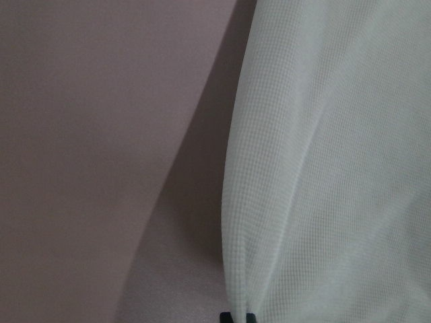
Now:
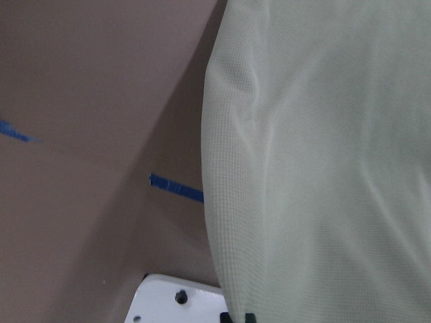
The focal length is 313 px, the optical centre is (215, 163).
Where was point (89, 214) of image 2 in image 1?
out of view
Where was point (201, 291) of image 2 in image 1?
out of view
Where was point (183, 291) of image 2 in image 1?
out of view
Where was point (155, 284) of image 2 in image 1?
out of view
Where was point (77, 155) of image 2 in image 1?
out of view
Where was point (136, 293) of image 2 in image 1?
out of view
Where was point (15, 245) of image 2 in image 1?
out of view
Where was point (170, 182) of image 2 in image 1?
out of view
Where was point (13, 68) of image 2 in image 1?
out of view
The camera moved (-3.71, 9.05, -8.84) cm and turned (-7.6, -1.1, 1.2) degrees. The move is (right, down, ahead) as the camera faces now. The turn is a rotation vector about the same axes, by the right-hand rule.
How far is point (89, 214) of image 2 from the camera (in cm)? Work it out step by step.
Match in image 1: out of view, so can't triangulate
Depth ≈ 27.3 cm
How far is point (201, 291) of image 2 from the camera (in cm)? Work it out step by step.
Match in image 1: out of view, so can't triangulate
Depth ≈ 29.2 cm
